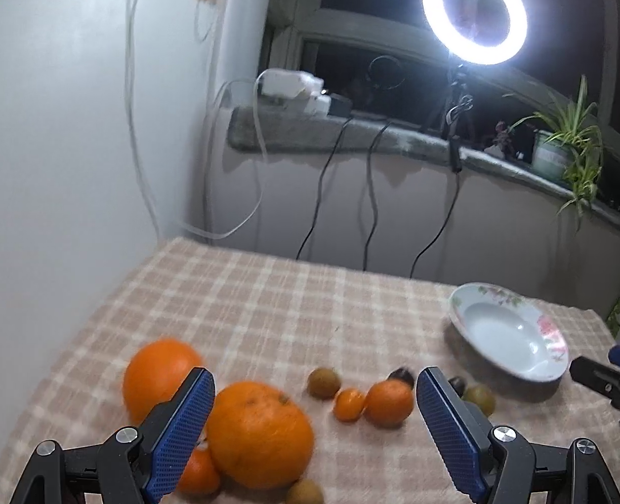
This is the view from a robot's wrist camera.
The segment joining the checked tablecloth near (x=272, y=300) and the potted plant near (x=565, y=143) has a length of 0.722 m.
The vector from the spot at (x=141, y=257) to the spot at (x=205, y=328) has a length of 0.175 m.
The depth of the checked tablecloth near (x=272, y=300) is 0.352 m.
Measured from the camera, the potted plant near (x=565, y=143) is 0.506 m away.
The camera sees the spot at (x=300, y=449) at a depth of 0.155 m.
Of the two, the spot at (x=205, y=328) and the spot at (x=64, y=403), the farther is the spot at (x=205, y=328).
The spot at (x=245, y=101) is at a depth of 0.611 m.
